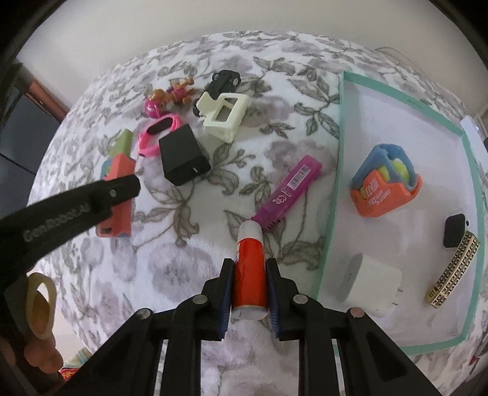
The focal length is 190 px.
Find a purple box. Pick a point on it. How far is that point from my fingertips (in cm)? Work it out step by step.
Where the fingertips would meet: at (248, 266), depth: about 12.9 cm
Purple box: at (286, 191), depth: about 15.5 cm
Ahead = object depth - fingertip depth = 15.5 - 12.9 = 2.6 cm
Right of the fingertips: about 3.2 cm
Down from the fingertips: about -5.6 cm
Distance = sqrt(ahead^2 + right^2 + down^2) = sqrt(2.6^2 + 3.2^2 + (-5.6)^2) = 7.0 cm
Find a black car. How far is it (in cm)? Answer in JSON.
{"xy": [224, 81], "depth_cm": 18.3}
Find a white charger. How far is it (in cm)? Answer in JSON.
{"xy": [369, 283], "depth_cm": 10.7}
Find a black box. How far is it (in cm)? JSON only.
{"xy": [182, 155], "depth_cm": 15.8}
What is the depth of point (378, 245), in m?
0.136
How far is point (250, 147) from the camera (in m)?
0.184
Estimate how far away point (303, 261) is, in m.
0.149
